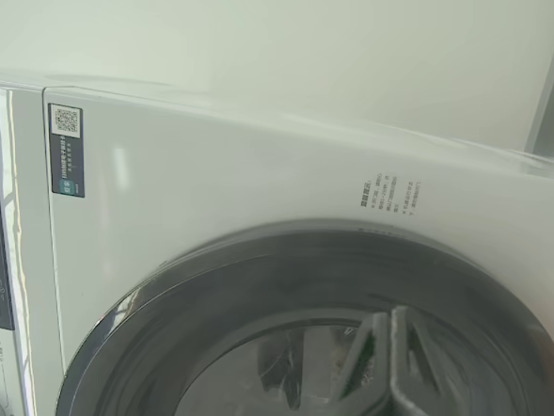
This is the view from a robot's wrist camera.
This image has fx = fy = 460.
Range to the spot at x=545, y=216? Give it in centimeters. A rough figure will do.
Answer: The depth is 34 centimeters.
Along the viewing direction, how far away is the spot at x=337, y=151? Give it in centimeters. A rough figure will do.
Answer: It's about 35 centimeters away.
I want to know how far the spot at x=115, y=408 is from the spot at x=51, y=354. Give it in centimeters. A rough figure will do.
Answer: I'd say 7 centimeters.
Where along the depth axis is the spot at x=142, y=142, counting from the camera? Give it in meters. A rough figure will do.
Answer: Somewhere near 0.35 meters.
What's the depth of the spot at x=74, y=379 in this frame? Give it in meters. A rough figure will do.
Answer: About 0.37 meters.
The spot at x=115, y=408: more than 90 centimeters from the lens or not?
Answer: no
